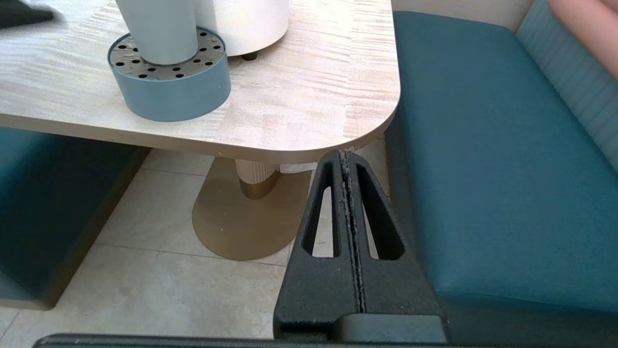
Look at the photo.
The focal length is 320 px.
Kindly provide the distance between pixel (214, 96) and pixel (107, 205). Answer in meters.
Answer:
Approx. 0.908 meters.
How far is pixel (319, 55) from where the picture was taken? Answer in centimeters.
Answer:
Approx. 44.5 centimeters.
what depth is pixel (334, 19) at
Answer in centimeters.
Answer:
Approx. 52.4 centimeters.
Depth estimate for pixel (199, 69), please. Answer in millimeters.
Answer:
Approx. 326 millimeters.
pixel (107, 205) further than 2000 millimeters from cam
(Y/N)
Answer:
N.
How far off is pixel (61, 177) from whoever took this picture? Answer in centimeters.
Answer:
Approx. 81.9 centimeters.
